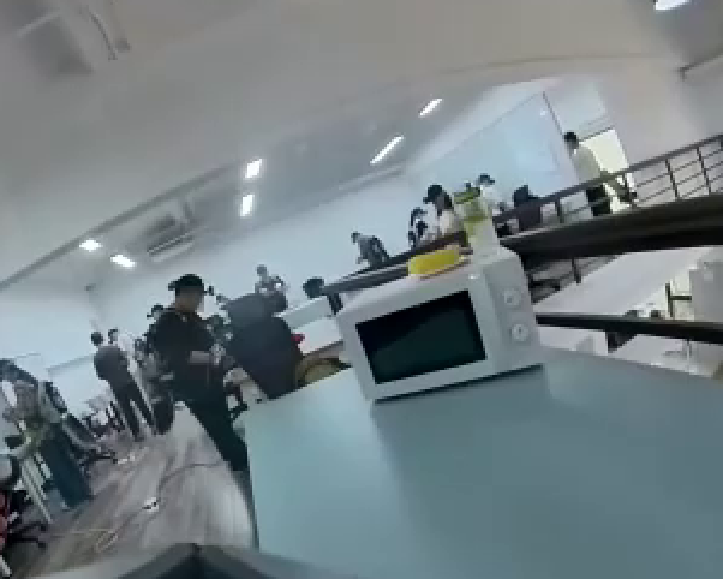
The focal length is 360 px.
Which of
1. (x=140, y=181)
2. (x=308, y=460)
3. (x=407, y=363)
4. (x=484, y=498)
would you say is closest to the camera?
(x=484, y=498)

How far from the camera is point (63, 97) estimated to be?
2111 millimetres

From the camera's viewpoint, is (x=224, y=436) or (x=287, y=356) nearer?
(x=287, y=356)

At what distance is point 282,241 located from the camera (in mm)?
6362

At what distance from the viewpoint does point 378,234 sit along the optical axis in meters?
7.102

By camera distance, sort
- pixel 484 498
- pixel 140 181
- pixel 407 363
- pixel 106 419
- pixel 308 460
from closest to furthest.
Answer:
pixel 484 498 < pixel 308 460 < pixel 407 363 < pixel 140 181 < pixel 106 419

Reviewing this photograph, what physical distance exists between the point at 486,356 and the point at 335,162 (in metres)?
5.911

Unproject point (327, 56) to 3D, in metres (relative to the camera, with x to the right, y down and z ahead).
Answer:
(-0.146, -1.909, 2.914)

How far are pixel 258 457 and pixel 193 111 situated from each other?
2637 mm

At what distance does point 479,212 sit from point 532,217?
3577mm

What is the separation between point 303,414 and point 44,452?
295.3 cm

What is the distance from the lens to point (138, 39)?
7.472ft

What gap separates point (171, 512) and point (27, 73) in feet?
11.223

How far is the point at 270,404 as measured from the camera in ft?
3.957

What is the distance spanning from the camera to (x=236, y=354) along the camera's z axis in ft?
4.445

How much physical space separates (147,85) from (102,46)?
1.477ft

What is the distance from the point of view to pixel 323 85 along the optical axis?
2874 mm

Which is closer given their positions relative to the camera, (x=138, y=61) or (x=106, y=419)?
(x=138, y=61)

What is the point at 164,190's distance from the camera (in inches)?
93.78

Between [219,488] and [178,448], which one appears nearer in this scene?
[219,488]

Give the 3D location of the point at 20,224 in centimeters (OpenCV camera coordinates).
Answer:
(-246.1, -64.9, 195.2)

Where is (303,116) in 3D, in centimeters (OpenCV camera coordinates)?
(-36.7, -134.2, 279.3)

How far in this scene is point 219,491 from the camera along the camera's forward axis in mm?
2083
